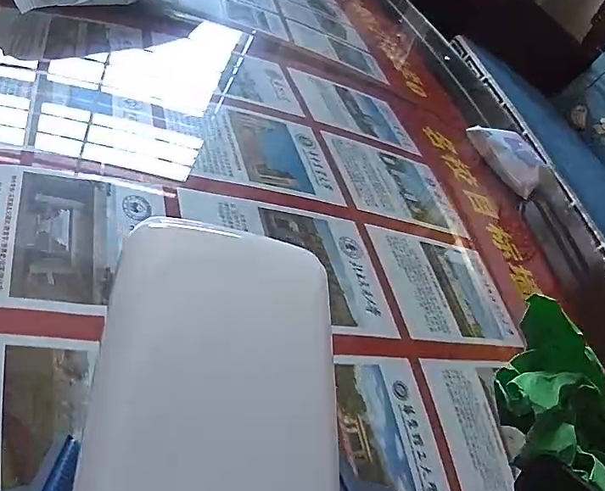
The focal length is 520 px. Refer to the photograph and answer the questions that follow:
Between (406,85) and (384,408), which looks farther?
(406,85)

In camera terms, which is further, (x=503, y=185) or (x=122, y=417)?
(x=503, y=185)

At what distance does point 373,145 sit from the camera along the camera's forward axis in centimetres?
35.6

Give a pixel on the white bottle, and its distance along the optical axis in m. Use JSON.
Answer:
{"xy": [204, 470], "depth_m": 0.077}

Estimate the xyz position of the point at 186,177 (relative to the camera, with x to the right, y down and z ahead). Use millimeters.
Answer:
(-52, -32, 234)

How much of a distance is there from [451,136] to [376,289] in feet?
0.88

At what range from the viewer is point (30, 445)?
0.401ft

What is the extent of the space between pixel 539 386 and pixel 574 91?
1.66 m

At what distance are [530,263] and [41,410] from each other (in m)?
0.35

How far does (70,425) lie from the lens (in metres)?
0.13

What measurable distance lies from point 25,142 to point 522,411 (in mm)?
211

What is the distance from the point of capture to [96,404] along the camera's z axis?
0.261 ft

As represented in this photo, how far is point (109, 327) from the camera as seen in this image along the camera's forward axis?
0.298 ft

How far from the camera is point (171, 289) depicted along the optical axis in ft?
0.32

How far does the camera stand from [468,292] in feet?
0.96

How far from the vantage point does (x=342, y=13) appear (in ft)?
1.93

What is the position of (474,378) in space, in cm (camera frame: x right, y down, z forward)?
(8.7, 6.2, 24.2)

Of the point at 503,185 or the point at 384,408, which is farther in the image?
the point at 503,185
